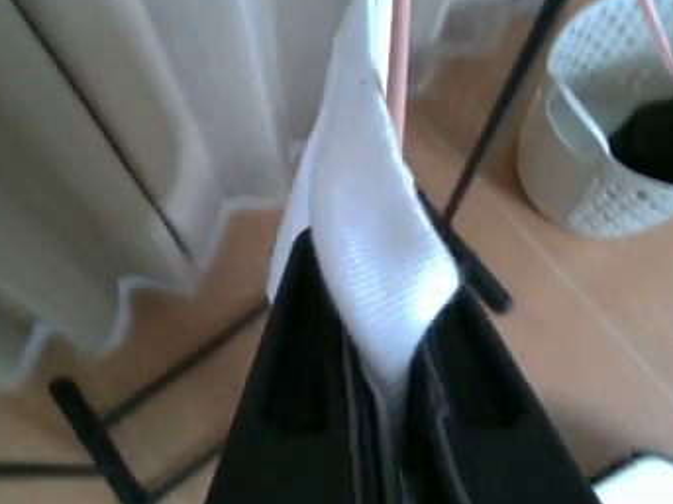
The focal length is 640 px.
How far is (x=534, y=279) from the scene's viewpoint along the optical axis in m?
1.273

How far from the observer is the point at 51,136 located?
693 millimetres

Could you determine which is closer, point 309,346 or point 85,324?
point 309,346

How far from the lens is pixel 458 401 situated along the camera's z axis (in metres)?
0.090

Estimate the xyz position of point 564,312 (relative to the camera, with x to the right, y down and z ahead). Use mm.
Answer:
(444, 119, 1251)

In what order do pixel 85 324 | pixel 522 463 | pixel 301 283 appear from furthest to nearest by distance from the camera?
pixel 85 324 → pixel 301 283 → pixel 522 463

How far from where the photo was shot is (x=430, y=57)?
1.350 m

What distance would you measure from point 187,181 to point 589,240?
2.655 feet

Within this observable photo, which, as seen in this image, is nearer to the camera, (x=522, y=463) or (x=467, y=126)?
(x=522, y=463)

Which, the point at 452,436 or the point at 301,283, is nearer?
the point at 452,436

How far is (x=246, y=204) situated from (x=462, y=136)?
1.611ft

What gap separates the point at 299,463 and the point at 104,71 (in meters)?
0.682

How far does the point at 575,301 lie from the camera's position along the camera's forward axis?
4.128ft

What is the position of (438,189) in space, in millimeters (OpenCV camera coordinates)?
(213, -131, 1339)

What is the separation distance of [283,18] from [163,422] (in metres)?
0.745

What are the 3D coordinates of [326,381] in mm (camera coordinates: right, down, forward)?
(-1, 19, 94)

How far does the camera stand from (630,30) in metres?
1.206

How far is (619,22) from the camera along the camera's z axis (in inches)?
46.81

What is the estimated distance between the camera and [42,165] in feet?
2.410

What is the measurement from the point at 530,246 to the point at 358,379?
1.264 m

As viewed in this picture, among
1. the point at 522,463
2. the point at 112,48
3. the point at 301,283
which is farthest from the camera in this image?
the point at 112,48

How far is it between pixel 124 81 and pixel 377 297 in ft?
2.279

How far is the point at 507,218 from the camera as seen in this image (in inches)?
51.89
